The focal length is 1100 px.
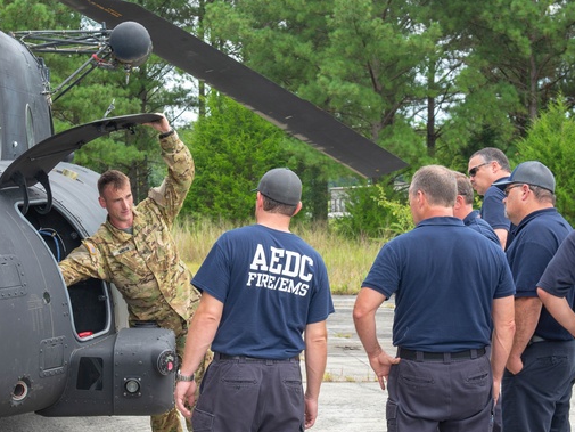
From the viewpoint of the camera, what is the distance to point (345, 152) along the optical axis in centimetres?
684

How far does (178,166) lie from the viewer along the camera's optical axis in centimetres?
586

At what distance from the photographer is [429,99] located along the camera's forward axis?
30953 mm

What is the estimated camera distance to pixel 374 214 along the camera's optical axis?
2668 centimetres

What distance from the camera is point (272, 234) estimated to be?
4.62m

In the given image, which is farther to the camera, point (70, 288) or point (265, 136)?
point (265, 136)

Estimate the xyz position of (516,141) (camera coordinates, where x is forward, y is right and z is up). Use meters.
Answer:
(29.21, 5.99, 1.94)

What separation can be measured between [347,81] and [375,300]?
24.2m

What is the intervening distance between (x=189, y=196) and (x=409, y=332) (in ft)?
79.7

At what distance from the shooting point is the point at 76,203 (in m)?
6.42

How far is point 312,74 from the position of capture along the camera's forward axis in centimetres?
2925

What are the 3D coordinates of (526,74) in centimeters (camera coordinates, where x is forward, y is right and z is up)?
(3030, 648, 384)

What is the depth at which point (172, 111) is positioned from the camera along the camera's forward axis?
111ft

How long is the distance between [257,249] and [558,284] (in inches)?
53.2

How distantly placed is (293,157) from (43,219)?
907 inches

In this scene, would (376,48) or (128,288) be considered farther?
(376,48)

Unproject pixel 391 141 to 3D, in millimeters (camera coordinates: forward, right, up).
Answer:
(28364, 2646, 1898)

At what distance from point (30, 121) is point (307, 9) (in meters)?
21.9

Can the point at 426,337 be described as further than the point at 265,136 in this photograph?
No

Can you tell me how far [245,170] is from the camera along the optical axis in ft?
93.3

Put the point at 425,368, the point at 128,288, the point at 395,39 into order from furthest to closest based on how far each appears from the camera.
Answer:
1. the point at 395,39
2. the point at 128,288
3. the point at 425,368

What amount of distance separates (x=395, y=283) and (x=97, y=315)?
2.42 m

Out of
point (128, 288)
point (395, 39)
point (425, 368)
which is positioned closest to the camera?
point (425, 368)
